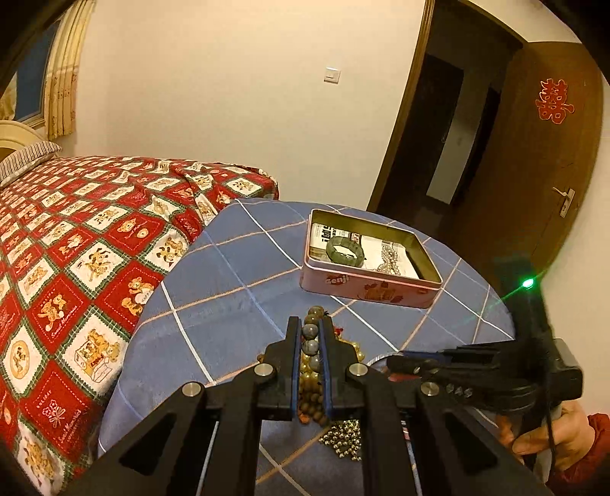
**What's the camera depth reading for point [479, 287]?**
I'd estimate 37.4 centimetres.

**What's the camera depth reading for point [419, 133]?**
I'd estimate 243.2 centimetres.

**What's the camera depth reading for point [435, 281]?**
I'd estimate 31.0 centimetres.

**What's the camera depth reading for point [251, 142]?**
I'd estimate 135.3 centimetres.

